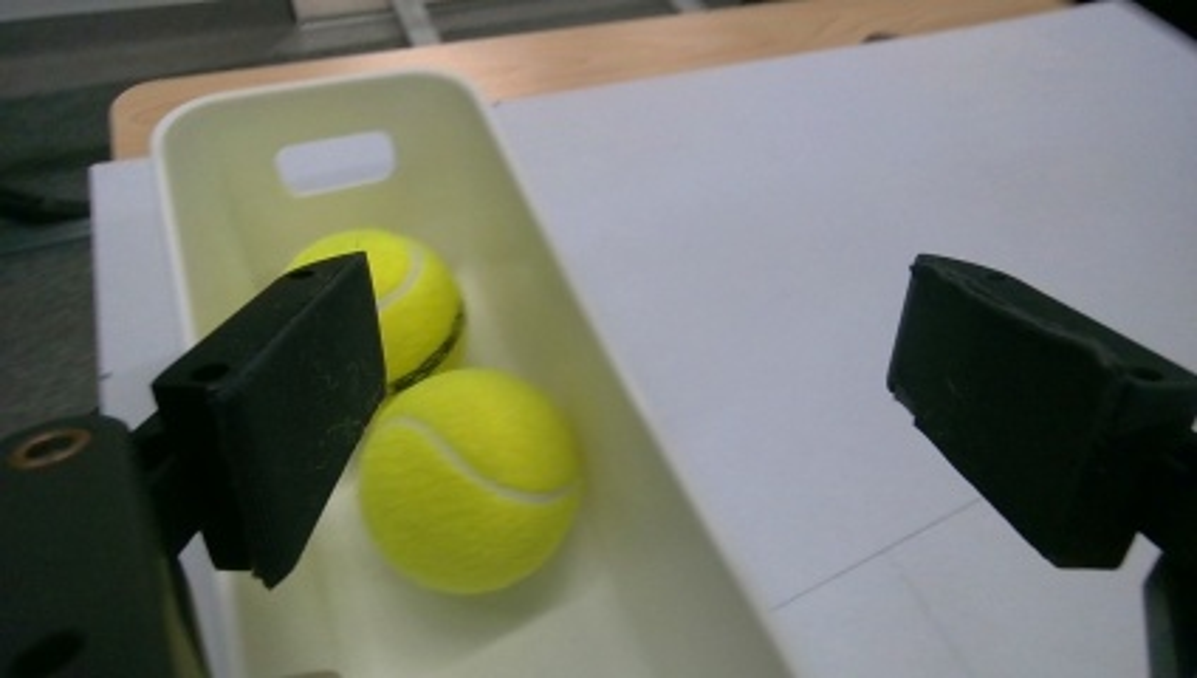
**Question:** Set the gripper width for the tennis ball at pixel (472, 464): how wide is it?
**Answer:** 6.6 cm

